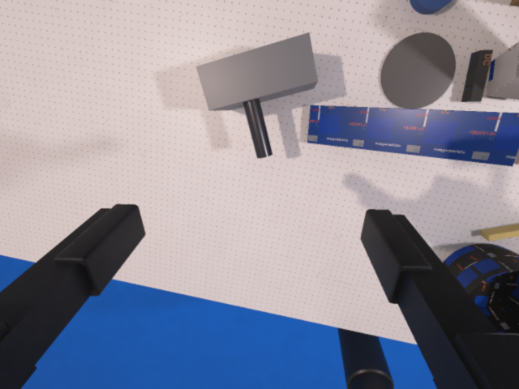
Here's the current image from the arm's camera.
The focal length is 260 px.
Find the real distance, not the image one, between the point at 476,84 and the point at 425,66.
approx. 0.065 m
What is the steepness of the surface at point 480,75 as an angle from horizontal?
approx. 1°
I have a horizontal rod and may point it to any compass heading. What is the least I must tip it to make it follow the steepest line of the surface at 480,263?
approx. 88°
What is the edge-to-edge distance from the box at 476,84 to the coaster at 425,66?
approx. 0.017 m
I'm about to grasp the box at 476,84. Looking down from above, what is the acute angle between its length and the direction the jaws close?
approx. 89°
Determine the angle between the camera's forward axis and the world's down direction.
approx. 20°
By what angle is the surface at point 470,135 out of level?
approx. 25°
